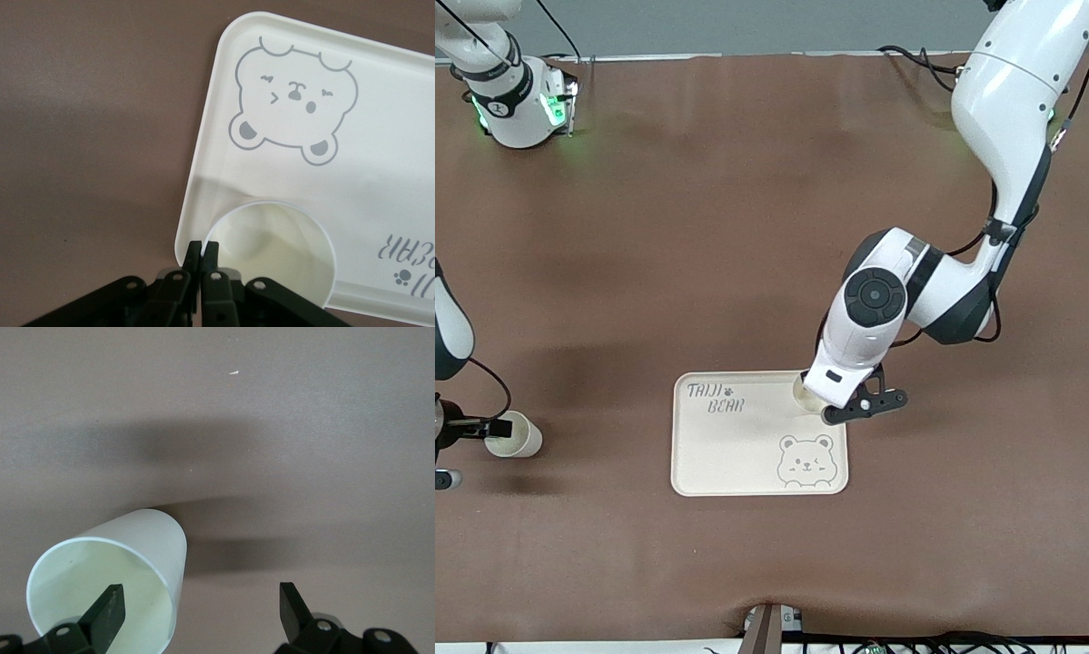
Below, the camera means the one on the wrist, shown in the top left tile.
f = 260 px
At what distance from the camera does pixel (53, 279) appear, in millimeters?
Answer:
227 millimeters, roughly.
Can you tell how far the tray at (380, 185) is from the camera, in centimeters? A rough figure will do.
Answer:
It's 23 centimeters away.
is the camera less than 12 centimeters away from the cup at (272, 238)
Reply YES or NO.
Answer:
NO
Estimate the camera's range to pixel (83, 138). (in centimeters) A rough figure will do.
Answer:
It's roughly 22 centimeters from the lens.
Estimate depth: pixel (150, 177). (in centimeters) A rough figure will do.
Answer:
It's 22 centimeters away.
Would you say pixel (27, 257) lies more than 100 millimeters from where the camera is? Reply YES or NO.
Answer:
YES
